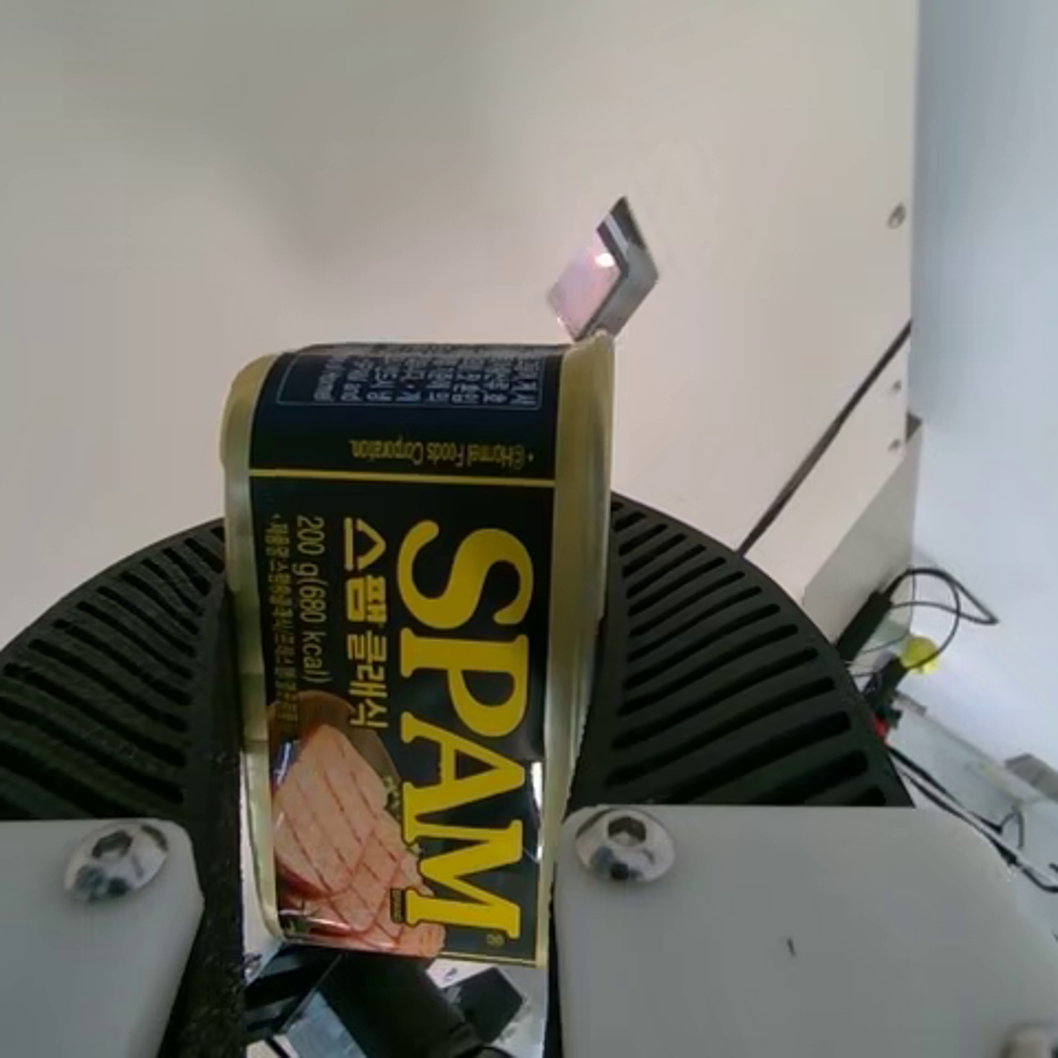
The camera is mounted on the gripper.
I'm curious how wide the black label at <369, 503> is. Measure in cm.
About 3.6 cm across.
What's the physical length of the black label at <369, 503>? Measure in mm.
Probably 84 mm.
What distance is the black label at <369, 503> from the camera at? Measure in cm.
Roughly 10.4 cm.
